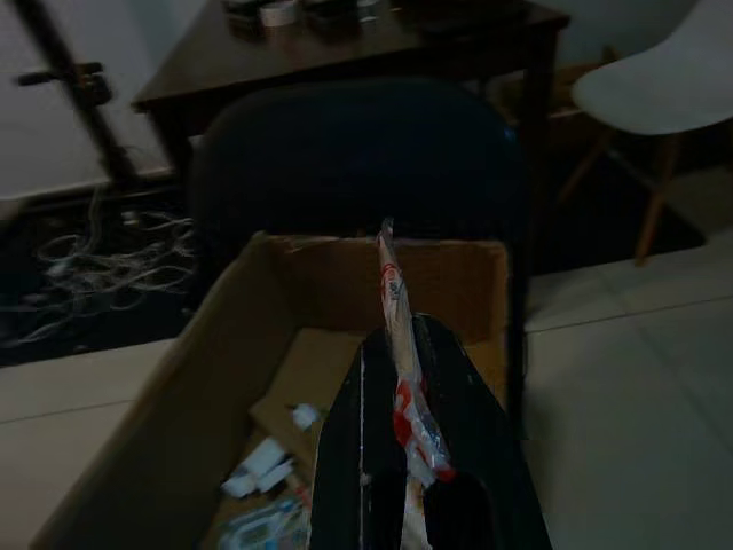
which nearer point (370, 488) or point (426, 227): Point (370, 488)
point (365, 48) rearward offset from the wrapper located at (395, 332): 69.6 centimeters
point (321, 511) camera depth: 6.0 centimeters
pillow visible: No
